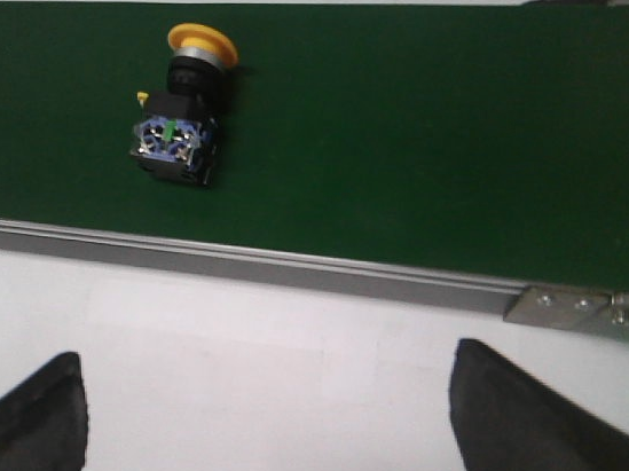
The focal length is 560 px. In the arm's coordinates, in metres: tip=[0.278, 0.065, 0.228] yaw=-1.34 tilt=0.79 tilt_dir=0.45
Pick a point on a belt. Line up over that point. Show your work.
Belt: pixel (417, 133)
Where the gripper would land: (358, 442)
Error right in the picture ≈ 0.048 m
Error up in the picture ≈ 0.139 m
Picture right, in the arm's axes = (cos(yaw), sin(yaw)) = (cos(-1.34), sin(-1.34)) = (0.229, -0.973)
Picture up, in the arm's axes = (-sin(yaw), cos(yaw)) = (0.973, 0.229)
Move = error right × picture right + error up × picture up = 0.048 × (0.229, -0.973) + 0.139 × (0.973, 0.229) = (0.146, -0.015) m
Goal = tip + move = (0.278, 0.065) + (0.146, -0.015) = (0.424, 0.050) m
Distance to move = √(0.146² + (-0.015)²) = 0.147 m
Already lined up (within 0.02 m)? 0.147 ≥ 0.02, so no
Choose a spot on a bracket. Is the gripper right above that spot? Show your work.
Bracket: pixel (572, 307)
Where the gripper would land: (358, 442)
Error right in the picture ≈ 0.106 m
Error up in the picture ≈ 0.051 m
Picture right, in the arm's axes = (cos(yaw), sin(yaw)) = (cos(-1.34), sin(-1.34)) = (0.229, -0.973)
Picture up, in the arm's axes = (-sin(yaw), cos(yaw)) = (0.973, 0.229)
Move = error right × picture right + error up × picture up = 0.106 × (0.229, -0.973) + 0.051 × (0.973, 0.229) = (0.074, -0.091) m
Goal = tip + move = (0.278, 0.065) + (0.074, -0.091) = (0.352, -0.026) m
Distance to move = √(0.074² + (-0.091)²) = 0.117 m
Lined up (within 0.02 m)? 0.117 ≥ 0.02, so no
